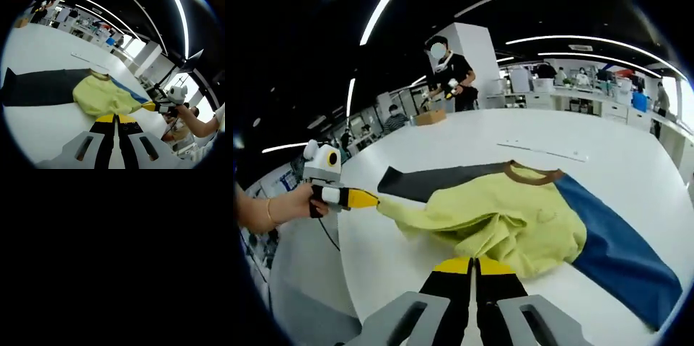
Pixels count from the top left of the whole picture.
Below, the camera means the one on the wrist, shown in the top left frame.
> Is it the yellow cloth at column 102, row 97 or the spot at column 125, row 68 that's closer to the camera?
The yellow cloth at column 102, row 97
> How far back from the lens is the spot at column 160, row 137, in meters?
0.294 meters
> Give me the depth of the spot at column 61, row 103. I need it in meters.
0.154 meters
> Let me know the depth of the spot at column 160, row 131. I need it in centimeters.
34.0 centimeters
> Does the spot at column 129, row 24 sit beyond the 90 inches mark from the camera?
Yes
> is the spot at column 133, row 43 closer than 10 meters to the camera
Yes
